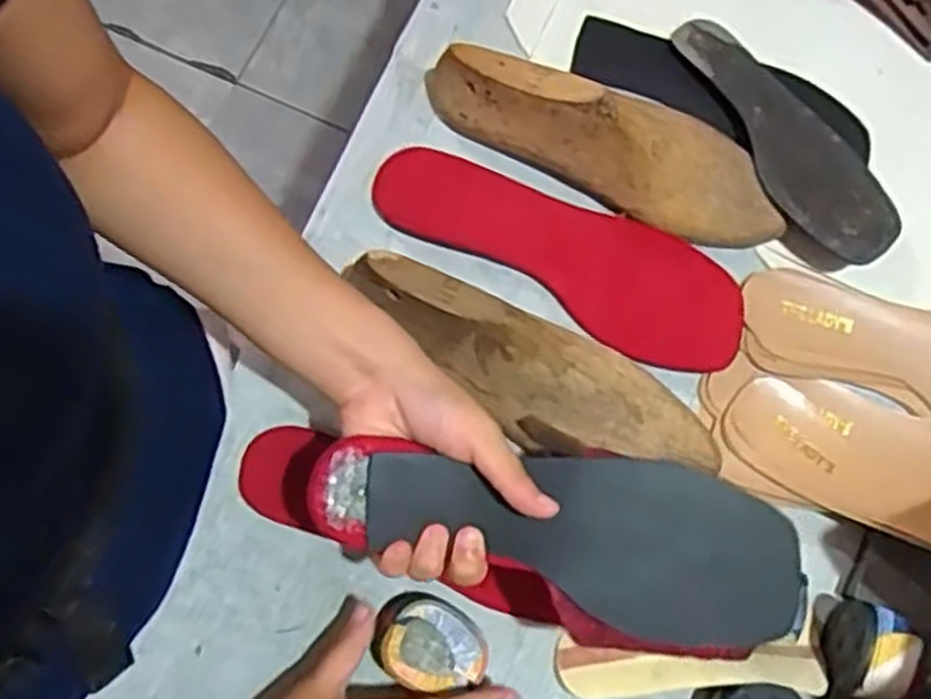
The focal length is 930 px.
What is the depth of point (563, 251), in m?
0.574
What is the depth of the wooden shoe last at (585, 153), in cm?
57.4
